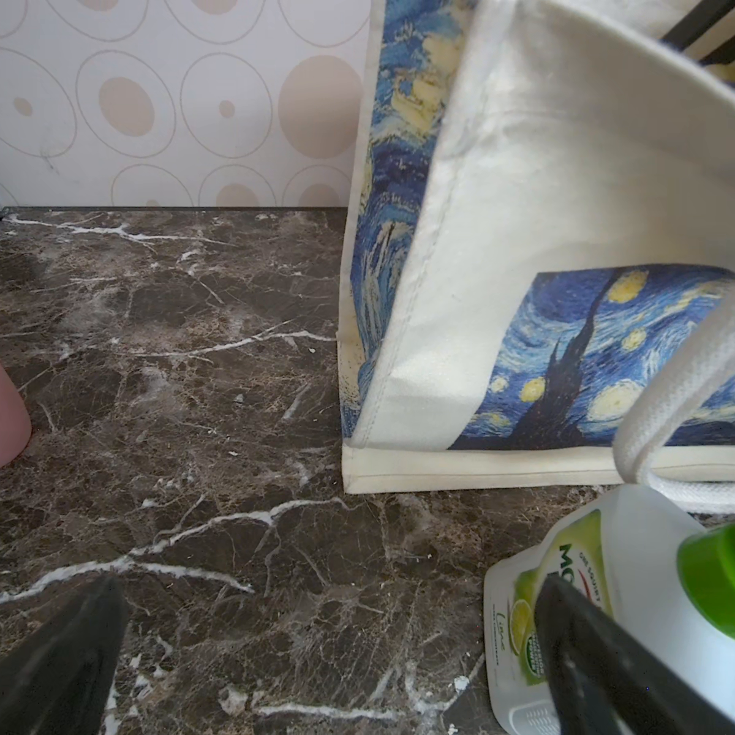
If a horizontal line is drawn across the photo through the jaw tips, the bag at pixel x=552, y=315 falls above it.
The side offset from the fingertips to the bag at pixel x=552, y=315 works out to 10.2 cm right.
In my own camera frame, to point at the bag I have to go up.
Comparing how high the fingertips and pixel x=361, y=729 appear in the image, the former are higher.
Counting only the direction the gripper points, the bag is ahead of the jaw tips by 11.6 cm.
